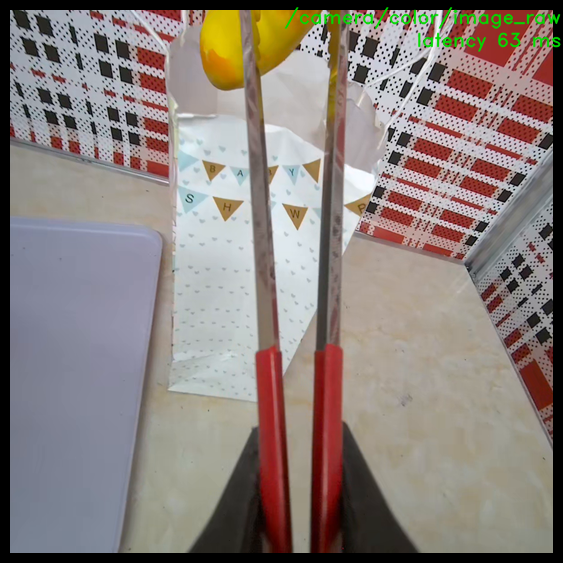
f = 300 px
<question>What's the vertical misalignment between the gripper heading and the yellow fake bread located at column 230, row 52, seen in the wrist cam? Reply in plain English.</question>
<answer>The gripper's vertical error to the yellow fake bread located at column 230, row 52, expressed in its own frame, is 4.5 inches up.</answer>
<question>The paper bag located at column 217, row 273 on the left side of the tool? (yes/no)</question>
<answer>yes</answer>
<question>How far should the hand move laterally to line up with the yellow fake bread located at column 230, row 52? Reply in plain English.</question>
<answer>The arm's lateral step to align the jaws with the yellow fake bread located at column 230, row 52 is 1.4 inches left.</answer>
